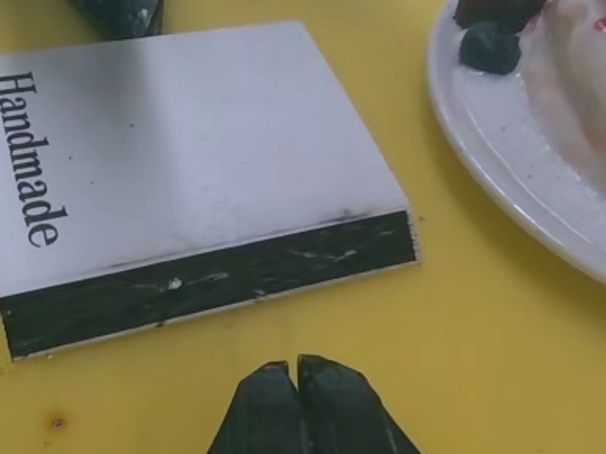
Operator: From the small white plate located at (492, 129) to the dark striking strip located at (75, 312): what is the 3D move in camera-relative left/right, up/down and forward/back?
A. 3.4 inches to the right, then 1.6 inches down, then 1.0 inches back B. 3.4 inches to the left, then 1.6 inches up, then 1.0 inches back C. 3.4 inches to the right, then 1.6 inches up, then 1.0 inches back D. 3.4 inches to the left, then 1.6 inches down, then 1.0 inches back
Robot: D
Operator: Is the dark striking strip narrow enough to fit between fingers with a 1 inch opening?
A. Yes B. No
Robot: A
